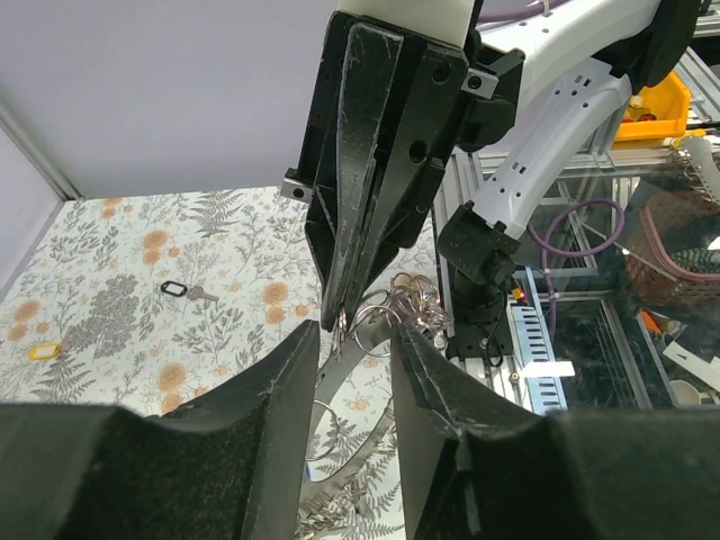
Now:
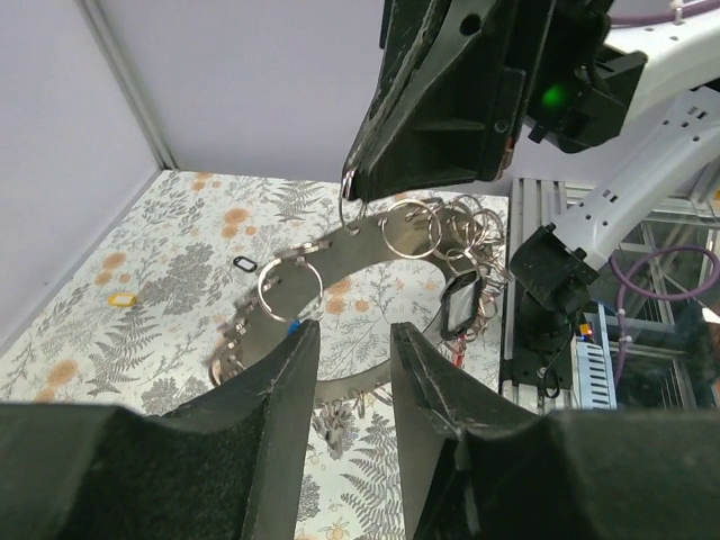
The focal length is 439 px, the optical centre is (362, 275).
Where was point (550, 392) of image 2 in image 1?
[494, 360]
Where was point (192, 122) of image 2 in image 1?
[88, 145]
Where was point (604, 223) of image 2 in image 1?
[517, 194]
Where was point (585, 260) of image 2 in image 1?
[506, 232]
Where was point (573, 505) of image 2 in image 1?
on the gripper
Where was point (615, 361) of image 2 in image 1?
[548, 318]
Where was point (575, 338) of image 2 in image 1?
[509, 303]
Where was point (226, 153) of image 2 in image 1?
[133, 173]
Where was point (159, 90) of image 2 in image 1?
[41, 116]
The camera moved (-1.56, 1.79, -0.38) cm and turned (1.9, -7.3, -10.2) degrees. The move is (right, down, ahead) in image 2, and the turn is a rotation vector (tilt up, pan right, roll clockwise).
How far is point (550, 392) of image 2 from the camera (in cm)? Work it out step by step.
Same point in image 1: (494, 360)
Lens distortion: small
With the camera's turn undone = (494, 360) rotated by (-1.9, 7.3, 10.2) degrees = (539, 408)
Parallax in y = 408 - 392 = 16 px
Pixels from centre = 408 - 275 = 133 px
Depth = (focal length × move down - pixels from centre × move ahead) / parallax = (439 × 1.79 - 133 × (-0.38)) / 16 = (785.81 - (-50.54)) / 16 = 836.35 / 16 = 52.3 cm
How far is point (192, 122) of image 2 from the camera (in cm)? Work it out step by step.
Same point in image 1: (88, 145)
Lens distortion: small
With the camera's turn undone = (88, 145) rotated by (-1.9, 7.3, 10.2) degrees = (186, 130)
Parallax in y = 130 - 122 = 8 px, too small to triangulate
Estimated depth ≈ 87.8 cm
